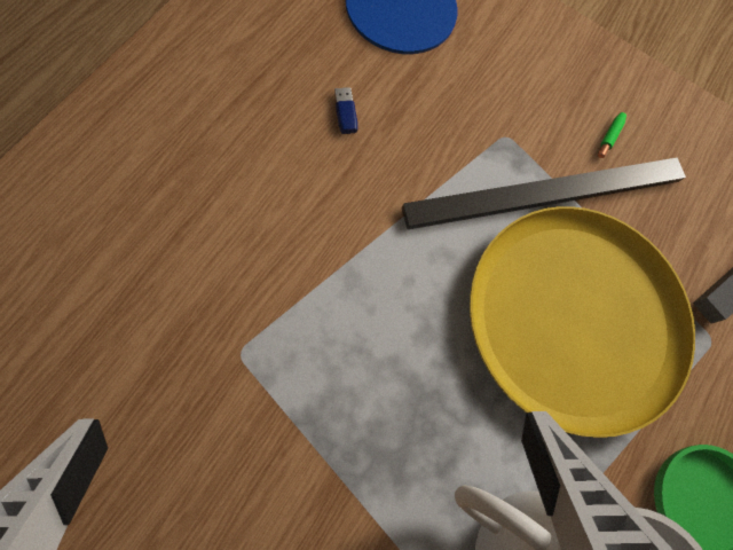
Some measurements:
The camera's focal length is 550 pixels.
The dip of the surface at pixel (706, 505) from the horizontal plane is 0 degrees.
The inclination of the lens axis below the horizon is 71 degrees.
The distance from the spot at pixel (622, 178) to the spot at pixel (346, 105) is 21 centimetres.
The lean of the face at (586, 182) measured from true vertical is 90 degrees.
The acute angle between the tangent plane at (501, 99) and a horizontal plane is 0 degrees.
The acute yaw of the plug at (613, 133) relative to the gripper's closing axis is 57 degrees.
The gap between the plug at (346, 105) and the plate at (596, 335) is 12 centimetres.
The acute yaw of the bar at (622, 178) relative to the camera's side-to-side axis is 13 degrees.
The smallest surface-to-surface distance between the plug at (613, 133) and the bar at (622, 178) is 1 centimetre.
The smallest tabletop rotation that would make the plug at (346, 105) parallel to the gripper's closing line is 82 degrees.
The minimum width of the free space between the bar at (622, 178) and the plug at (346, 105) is 7 centimetres.
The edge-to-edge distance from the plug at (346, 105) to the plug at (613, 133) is 18 centimetres.
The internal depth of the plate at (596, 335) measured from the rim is 1 centimetre.
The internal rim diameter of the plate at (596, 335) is 15 centimetres.
